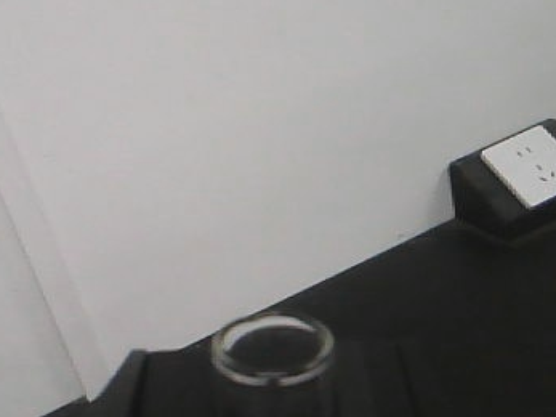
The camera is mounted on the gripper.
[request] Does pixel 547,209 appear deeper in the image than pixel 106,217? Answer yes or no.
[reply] yes
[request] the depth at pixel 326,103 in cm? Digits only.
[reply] 78.3
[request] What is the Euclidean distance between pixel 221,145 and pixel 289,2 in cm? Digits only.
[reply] 14.7
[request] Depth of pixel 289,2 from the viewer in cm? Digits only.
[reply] 73.4
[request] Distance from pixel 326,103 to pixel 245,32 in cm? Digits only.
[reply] 11.3
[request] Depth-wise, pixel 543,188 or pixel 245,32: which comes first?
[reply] pixel 245,32
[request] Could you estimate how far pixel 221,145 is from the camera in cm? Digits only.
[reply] 74.8
